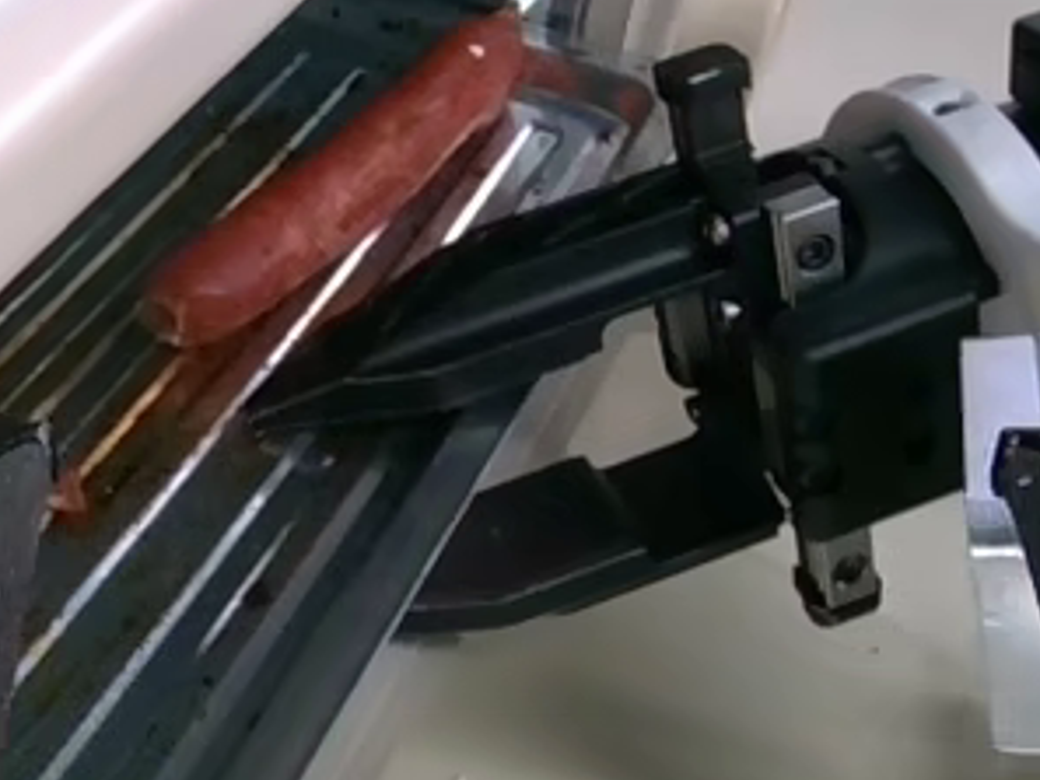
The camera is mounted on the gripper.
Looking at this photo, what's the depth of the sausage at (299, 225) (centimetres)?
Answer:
22.3
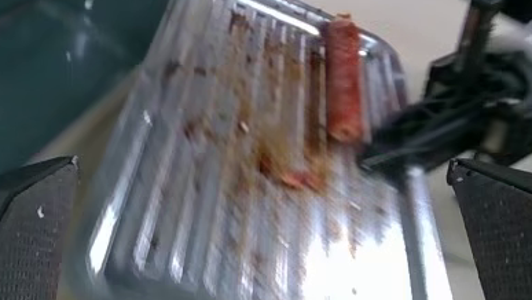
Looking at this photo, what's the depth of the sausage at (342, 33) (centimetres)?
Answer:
31.2
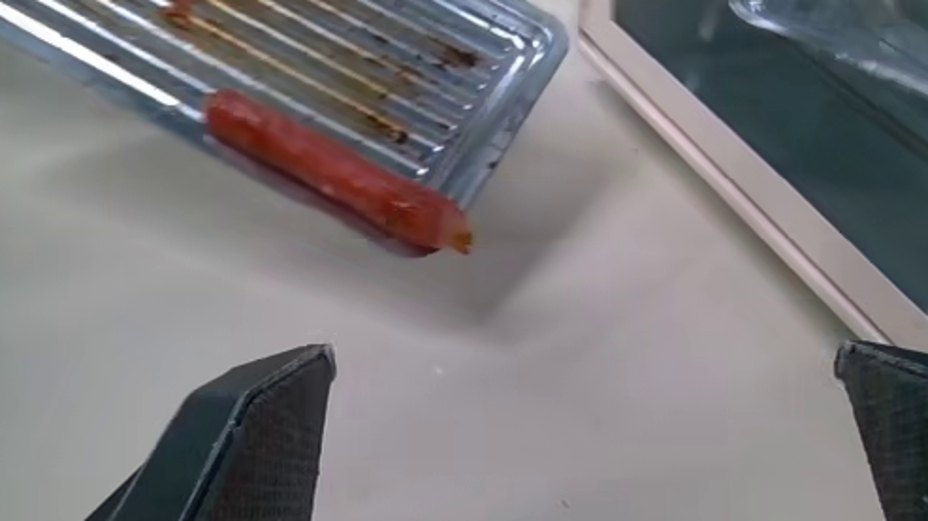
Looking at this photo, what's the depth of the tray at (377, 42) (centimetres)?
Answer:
30.6
